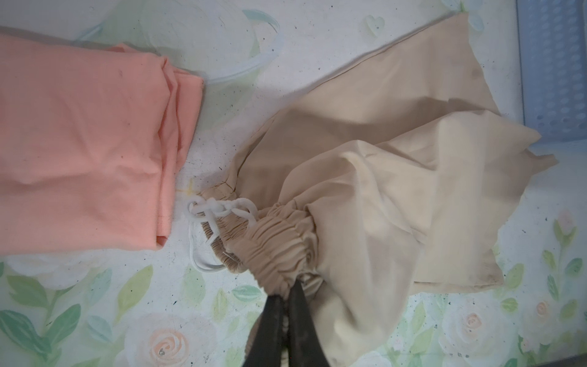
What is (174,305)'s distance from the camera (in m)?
0.25

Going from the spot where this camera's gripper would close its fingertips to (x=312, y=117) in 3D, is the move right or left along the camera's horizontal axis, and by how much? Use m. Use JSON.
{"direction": "right", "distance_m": 0.038}

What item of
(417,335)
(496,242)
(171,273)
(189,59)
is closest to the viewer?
(171,273)

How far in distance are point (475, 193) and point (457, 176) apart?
46 millimetres

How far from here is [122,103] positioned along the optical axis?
23.1cm

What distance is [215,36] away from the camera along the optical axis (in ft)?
0.93

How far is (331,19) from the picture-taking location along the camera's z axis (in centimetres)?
32.0

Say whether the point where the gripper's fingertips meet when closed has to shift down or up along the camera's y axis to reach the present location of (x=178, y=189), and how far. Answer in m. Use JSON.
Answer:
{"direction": "up", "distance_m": 0.037}

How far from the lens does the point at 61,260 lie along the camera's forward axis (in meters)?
0.23

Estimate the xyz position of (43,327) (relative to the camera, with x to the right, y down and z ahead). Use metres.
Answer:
(-0.264, 0.153, 0.224)

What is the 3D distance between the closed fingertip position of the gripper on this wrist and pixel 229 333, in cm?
22.5

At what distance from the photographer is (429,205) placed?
0.795ft

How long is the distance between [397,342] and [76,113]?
494 mm

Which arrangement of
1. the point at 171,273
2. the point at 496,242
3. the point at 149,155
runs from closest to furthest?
the point at 149,155
the point at 171,273
the point at 496,242

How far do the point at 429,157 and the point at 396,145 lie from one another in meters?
0.04

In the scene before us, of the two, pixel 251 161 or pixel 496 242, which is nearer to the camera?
pixel 251 161

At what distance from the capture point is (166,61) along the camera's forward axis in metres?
0.23

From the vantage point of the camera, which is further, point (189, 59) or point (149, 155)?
point (189, 59)

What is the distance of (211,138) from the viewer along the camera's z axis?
10.72 inches

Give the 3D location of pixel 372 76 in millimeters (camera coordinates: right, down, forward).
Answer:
(133, -146, 320)

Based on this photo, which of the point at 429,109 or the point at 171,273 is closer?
the point at 171,273

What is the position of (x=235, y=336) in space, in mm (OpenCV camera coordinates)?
(-64, 189, 262)

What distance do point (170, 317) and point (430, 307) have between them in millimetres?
372

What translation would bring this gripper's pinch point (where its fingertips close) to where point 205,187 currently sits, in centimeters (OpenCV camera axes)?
(-10.4, -3.8, 17.2)

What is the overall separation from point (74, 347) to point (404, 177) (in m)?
0.41

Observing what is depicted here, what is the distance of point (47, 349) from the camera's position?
224 millimetres

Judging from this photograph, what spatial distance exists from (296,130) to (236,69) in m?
0.11
